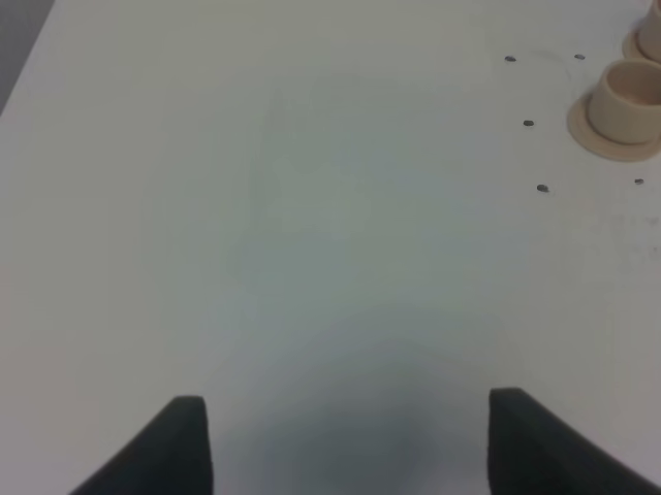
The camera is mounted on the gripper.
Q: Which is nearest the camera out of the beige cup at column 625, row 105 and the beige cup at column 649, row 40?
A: The beige cup at column 625, row 105 is closest.
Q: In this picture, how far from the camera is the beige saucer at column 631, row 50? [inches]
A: Roughly 17.7 inches from the viewpoint.
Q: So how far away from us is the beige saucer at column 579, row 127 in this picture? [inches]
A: Looks like 16.1 inches.
